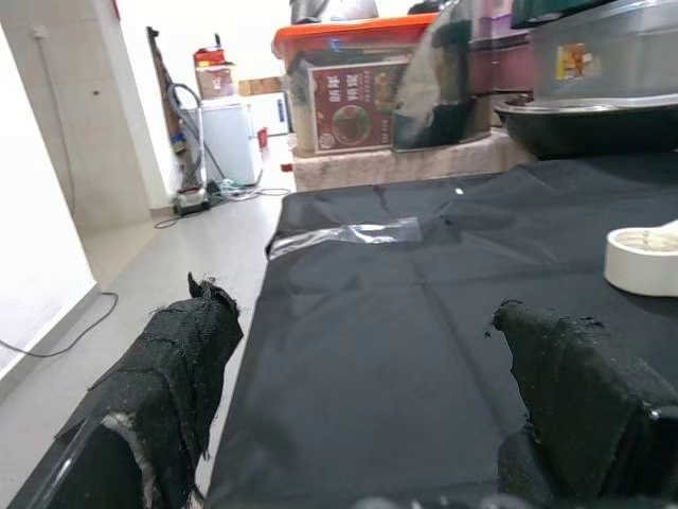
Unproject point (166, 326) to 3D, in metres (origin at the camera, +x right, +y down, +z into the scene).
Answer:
(-0.033, 0.013, 0.080)

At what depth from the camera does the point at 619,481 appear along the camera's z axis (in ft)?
0.212

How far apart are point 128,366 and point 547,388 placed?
0.248 feet

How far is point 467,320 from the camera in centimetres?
29.9

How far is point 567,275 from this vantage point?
0.347 metres

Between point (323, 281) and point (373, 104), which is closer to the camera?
point (323, 281)

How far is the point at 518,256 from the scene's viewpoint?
386 millimetres

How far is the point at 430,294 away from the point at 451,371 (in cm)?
9.2

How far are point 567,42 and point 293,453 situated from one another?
2.536 feet

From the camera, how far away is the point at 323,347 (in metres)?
0.284

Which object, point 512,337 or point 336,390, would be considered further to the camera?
point 336,390

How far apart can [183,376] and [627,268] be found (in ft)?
1.102

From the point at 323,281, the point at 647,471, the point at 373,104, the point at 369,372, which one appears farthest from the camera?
the point at 373,104

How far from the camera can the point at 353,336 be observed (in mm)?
292

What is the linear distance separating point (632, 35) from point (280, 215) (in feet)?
1.780

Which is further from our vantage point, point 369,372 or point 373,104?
point 373,104

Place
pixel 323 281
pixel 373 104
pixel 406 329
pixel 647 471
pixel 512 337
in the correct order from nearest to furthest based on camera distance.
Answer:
1. pixel 647 471
2. pixel 512 337
3. pixel 406 329
4. pixel 323 281
5. pixel 373 104

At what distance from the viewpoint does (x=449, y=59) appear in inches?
36.79

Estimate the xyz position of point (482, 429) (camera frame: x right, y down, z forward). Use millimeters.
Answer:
(68, 86, 210)

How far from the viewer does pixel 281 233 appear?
1.653 feet

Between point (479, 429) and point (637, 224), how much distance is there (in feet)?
1.090

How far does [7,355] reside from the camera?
54.44 inches

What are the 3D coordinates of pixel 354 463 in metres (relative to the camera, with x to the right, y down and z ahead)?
(0.005, 0.097, 0.199)
